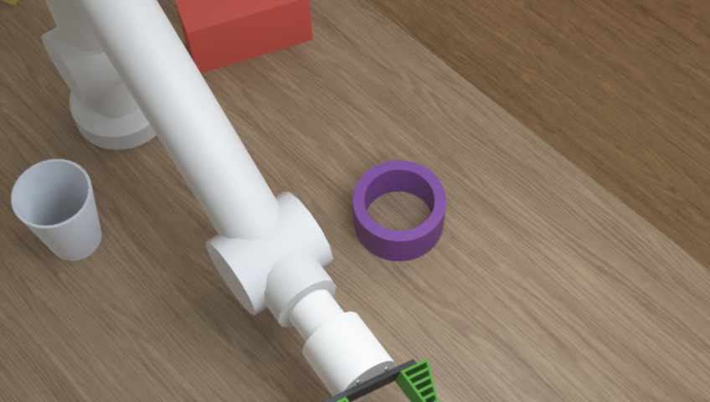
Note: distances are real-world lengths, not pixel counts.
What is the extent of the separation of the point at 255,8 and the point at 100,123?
8.76 inches

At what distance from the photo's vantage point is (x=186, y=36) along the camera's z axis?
1238mm

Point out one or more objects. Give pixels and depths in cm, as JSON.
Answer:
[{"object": "cup", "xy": [57, 203], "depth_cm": 114.8}]

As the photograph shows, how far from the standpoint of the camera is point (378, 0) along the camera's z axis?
2540 mm

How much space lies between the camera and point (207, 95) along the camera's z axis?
98.0cm

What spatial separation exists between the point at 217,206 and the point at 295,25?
13.65 inches

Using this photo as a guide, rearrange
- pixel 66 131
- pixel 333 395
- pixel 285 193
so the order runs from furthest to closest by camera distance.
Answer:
pixel 66 131 > pixel 285 193 > pixel 333 395

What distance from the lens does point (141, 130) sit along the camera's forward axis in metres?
1.20

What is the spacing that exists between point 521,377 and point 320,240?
0.26m

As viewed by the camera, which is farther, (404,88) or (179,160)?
(404,88)

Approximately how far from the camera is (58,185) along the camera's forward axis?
112.8 centimetres

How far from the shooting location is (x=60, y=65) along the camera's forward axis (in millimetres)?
1125

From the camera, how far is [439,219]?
1.11 metres

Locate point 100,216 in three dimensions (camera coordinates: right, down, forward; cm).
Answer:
(-28.6, 1.7, 117.7)

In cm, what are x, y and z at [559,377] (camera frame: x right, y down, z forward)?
(21.0, 18.1, 107.3)

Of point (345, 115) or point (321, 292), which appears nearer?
point (321, 292)

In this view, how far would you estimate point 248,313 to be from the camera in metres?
1.11

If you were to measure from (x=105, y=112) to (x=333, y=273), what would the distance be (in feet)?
1.05
